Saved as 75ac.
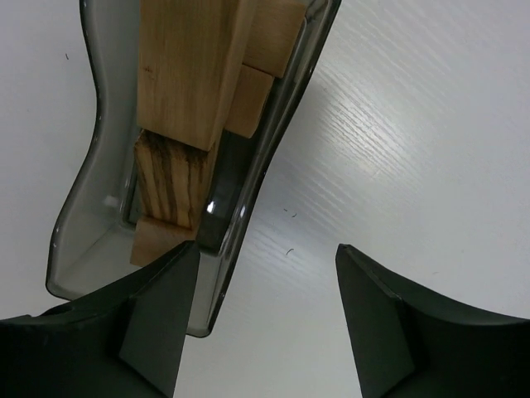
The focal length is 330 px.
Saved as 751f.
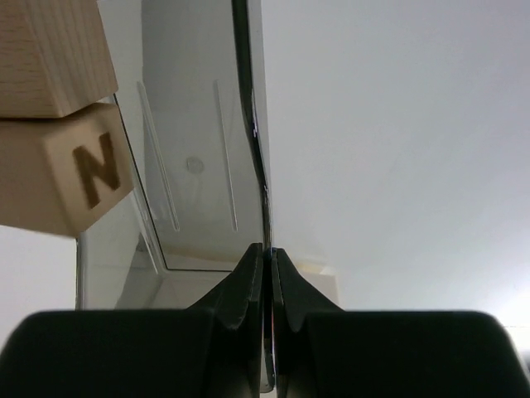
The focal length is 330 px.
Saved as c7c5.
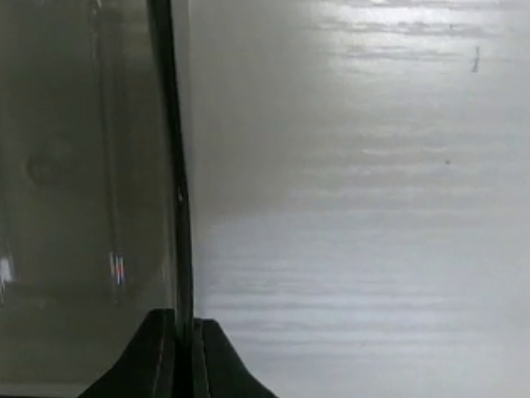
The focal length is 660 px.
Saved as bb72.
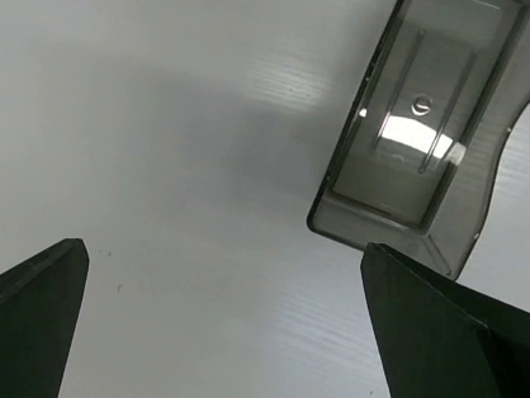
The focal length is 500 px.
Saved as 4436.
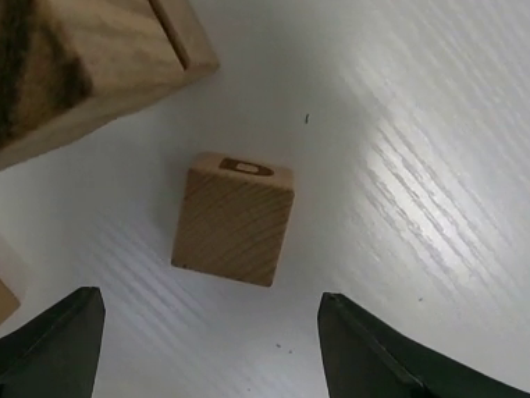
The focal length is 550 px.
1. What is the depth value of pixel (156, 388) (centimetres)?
19.6 centimeters
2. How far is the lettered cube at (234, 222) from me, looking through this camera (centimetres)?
15.1 centimeters
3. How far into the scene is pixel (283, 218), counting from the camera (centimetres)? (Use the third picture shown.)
17.8 centimeters
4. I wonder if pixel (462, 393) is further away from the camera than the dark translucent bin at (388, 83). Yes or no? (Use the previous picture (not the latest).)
no
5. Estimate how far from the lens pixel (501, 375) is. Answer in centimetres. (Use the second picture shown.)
3.0 centimeters
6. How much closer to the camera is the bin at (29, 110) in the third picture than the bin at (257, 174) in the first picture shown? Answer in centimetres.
2.8 centimeters
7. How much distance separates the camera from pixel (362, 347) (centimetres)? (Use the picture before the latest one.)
33.9 centimeters
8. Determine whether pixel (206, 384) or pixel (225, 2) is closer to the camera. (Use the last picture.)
pixel (225, 2)
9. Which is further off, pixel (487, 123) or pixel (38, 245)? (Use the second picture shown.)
pixel (487, 123)
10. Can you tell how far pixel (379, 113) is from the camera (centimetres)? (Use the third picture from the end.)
17.0 centimeters
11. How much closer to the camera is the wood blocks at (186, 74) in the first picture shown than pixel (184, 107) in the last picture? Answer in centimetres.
6.9 centimeters
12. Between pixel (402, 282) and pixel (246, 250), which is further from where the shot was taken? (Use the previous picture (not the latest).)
pixel (246, 250)
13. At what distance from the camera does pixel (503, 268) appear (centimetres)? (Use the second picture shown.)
93.4 centimeters
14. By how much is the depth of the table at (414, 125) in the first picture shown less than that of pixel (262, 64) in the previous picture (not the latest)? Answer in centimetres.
12.5 centimeters
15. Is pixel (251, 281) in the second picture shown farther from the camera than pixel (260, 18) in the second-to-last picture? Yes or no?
no
